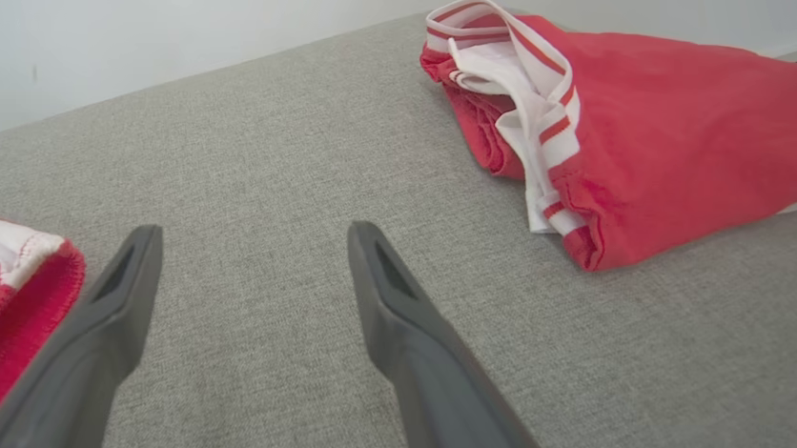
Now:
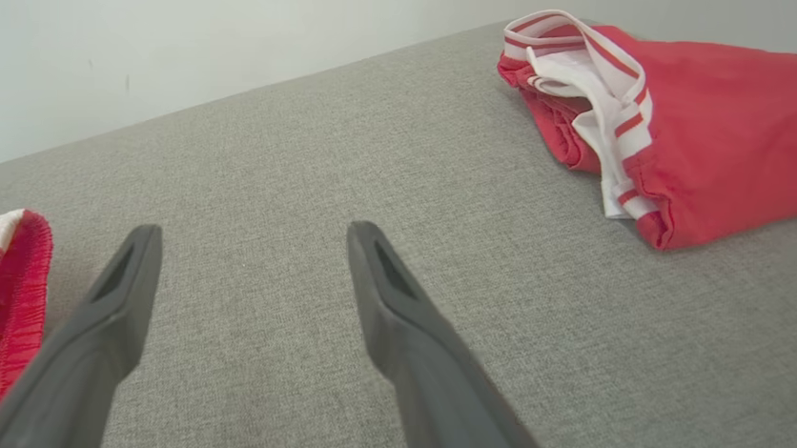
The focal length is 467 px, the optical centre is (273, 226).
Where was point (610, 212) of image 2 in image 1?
[535, 226]
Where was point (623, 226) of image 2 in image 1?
[548, 242]
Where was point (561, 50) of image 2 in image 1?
[484, 42]
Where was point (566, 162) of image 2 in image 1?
[489, 167]
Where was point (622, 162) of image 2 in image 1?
[547, 171]
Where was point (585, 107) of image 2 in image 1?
[509, 106]
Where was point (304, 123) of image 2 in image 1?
[215, 122]
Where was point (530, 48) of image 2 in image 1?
[452, 39]
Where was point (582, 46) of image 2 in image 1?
[506, 37]
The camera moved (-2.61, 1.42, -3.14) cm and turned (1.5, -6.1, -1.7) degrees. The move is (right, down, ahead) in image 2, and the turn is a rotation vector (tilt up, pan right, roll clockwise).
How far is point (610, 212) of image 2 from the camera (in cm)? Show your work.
Match in image 1: (535, 226)
Lens distortion: small
Corrected for the turn = (535, 226) rotated by (-1.5, 6.1, 1.7) degrees = (605, 248)
Disparity in y = 248 − 212 = 36 px
Pixels from centre = 248 − 226 = 22 px
Depth = (focal length × move down − pixels from centre × move ahead) ÷ disparity = (467 × 1.42 − 22 × (-3.14)) ÷ 36 = (663.14 − (-69.08)) ÷ 36 = 732.22 ÷ 36 = 20.3 cm
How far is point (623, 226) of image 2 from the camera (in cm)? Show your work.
Match in image 1: (548, 242)
Lens distortion: small
Corrected for the turn = (548, 242) rotated by (-1.5, 6.1, 1.7) degrees = (619, 265)
Disparity in y = 265 − 226 = 39 px
Pixels from centre = 265 − 226 = 39 px
Depth = (focal length × move down − pixels from centre × move ahead) ÷ disparity = (467 × 1.42 − 39 × (-3.14)) ÷ 39 = (663.14 − (-122.46)) ÷ 39 = 785.6 ÷ 39 = 20.1 cm
